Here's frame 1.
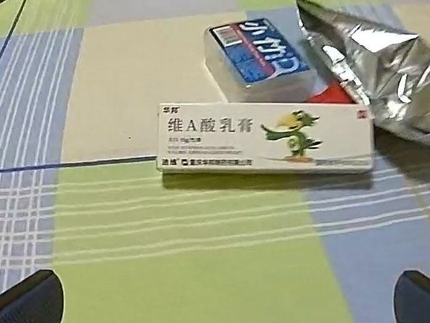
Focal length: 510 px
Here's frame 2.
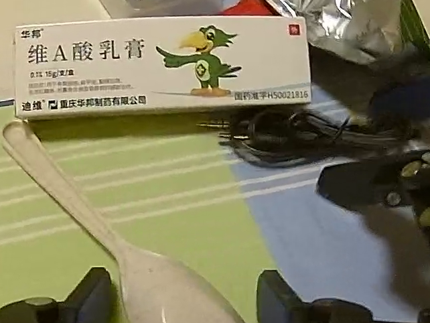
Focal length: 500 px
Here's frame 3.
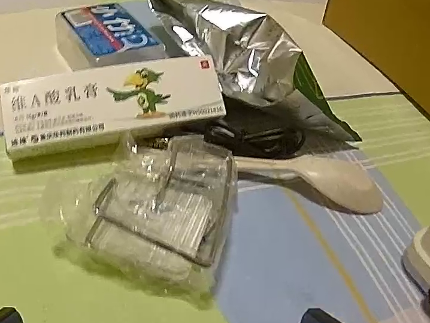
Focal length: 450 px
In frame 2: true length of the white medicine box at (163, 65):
121 mm
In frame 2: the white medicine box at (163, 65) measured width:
39 mm
